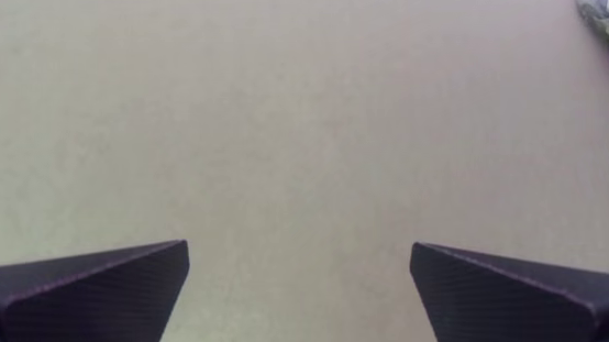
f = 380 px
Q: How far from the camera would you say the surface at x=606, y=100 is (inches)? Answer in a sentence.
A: It's 18.4 inches away.
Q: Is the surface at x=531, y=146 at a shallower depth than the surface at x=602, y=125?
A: yes
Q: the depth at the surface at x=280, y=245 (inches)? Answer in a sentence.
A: It's 10.8 inches away.
